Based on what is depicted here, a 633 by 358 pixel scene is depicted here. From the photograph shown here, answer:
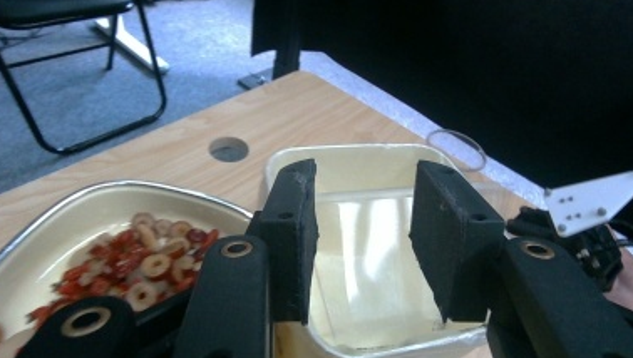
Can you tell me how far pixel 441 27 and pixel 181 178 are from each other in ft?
3.902

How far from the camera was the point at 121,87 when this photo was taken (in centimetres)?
148.6

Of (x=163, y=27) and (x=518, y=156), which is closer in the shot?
(x=518, y=156)

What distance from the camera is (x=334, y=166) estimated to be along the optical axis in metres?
0.292

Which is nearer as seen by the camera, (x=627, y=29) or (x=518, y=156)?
(x=627, y=29)

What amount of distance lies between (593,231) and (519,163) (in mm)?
1108

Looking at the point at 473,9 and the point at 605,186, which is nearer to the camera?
the point at 605,186

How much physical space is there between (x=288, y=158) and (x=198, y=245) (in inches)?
3.41

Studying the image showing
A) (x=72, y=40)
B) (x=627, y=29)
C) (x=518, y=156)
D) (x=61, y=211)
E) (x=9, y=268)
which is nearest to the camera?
(x=9, y=268)

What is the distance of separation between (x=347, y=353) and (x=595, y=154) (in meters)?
1.297

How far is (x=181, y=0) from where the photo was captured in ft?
7.134

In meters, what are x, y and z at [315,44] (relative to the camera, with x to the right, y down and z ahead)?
(-0.002, -0.608, 1.641)

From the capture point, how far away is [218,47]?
1864 millimetres

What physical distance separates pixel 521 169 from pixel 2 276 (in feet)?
4.726

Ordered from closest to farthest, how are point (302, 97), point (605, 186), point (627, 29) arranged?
point (605, 186) → point (302, 97) → point (627, 29)

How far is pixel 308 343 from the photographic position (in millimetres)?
184

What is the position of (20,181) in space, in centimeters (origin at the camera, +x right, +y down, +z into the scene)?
(-86.9, 0.8, 109.9)

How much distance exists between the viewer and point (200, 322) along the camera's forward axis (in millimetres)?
55

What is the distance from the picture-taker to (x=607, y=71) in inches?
39.81

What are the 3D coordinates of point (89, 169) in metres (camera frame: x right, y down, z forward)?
(-0.249, -0.010, 0.408)

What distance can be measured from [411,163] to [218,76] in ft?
5.057

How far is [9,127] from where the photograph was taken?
1232mm

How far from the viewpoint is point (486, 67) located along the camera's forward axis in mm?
1243
